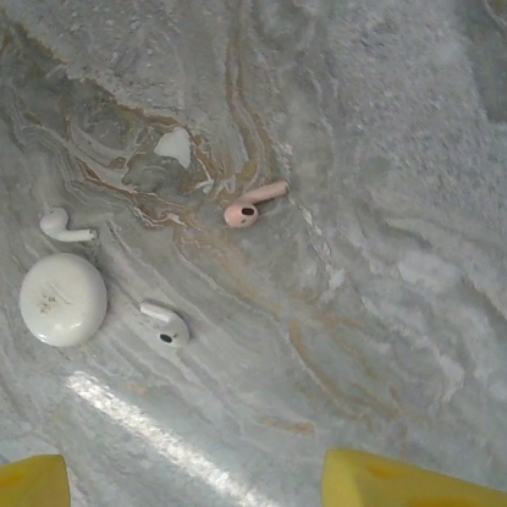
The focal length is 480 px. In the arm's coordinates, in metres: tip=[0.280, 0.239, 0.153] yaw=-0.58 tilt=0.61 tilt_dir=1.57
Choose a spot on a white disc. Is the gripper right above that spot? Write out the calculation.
White disc: at (62, 299)
Spot straight below the gripper: (299, 385)
Offset right in the picture ≈ -0.114 m
Offset up in the picture ≈ 0.043 m
Picture right, in the arm's axes = (cos(yaw), sin(yaw)) = (cos(-0.58), sin(-0.58)) = (0.836, -0.548)
Picture up, in the arm's axes = (-sin(yaw), cos(yaw)) = (0.548, 0.836)
Move = offset right * picture right + offset up * picture up = -0.114 * (0.836, -0.548) + 0.043 * (0.548, 0.836) = (-0.072, 0.098) m
Target = tip + move = (0.280, 0.239) + (-0.072, 0.098) = (0.208, 0.337) m
Distance to move = sqrt((-0.072)^2 + 0.098^2) = 0.122 m
Lined up (within 0.02 m)? 0.122 >= 0.02, so no
